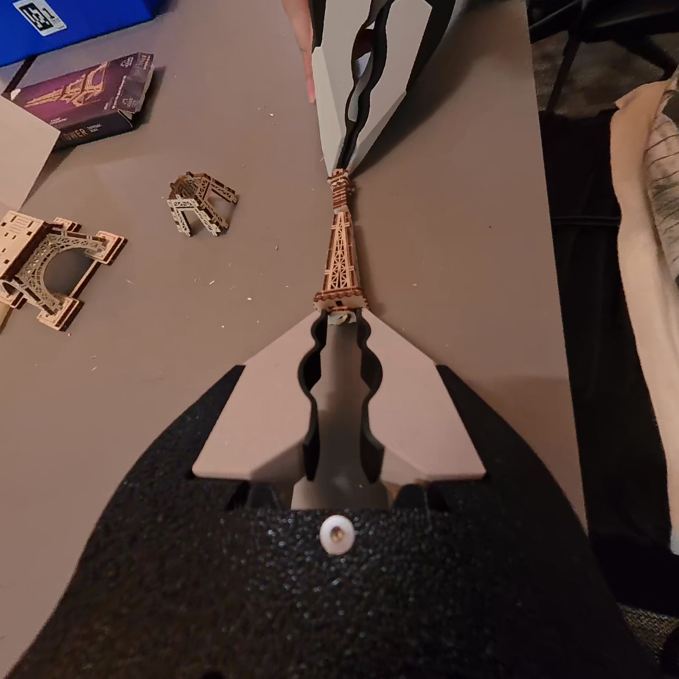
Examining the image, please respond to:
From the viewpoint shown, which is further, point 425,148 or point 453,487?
point 425,148

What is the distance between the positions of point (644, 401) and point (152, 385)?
0.994 feet

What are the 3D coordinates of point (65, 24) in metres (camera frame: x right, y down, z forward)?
(-0.338, -0.389, 0.352)

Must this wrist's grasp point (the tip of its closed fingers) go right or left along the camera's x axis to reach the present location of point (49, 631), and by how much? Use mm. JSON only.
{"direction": "left", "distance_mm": 43}

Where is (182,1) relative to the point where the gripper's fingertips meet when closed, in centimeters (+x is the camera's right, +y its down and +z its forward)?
(-19.3, -40.1, 19.7)

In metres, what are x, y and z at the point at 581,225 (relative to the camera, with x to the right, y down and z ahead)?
(0.177, -0.084, 0.209)

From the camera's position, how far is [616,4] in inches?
9.75

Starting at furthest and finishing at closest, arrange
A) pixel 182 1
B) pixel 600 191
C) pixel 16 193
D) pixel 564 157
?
pixel 182 1 → pixel 16 193 → pixel 564 157 → pixel 600 191

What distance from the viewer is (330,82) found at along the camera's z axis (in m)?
0.167

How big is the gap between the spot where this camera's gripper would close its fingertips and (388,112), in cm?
13.9

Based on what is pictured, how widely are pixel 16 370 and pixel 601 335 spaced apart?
40.8cm

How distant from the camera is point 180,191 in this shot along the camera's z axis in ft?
0.664

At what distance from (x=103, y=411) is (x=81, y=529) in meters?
0.064

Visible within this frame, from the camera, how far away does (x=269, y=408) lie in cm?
8.0

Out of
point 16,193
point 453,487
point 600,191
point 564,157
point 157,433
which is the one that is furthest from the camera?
point 16,193

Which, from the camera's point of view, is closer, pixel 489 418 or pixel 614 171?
pixel 489 418

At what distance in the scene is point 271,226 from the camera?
205mm

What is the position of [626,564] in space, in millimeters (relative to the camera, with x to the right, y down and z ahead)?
(211, 166, 210)

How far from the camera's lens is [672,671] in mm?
417

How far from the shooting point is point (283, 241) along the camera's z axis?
19.8 centimetres

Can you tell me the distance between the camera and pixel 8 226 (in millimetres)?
204

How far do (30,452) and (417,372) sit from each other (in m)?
0.249

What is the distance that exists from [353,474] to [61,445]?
0.612ft

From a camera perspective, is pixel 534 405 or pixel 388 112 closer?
pixel 534 405

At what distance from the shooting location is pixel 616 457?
6.84 inches

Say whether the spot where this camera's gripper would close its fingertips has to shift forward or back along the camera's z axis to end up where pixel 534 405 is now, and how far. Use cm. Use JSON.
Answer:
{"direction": "back", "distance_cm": 1.8}

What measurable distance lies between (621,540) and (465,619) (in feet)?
0.827
